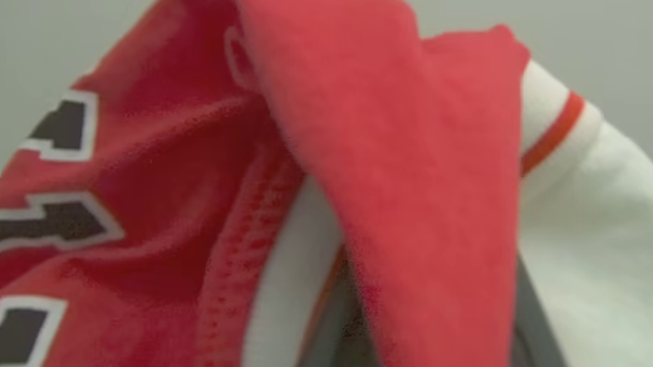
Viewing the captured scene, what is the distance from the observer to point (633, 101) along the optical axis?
0.89 meters

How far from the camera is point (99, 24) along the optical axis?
524mm

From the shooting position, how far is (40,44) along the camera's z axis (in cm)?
51.1

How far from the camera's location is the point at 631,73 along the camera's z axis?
0.86m

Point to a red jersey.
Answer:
[118, 324]
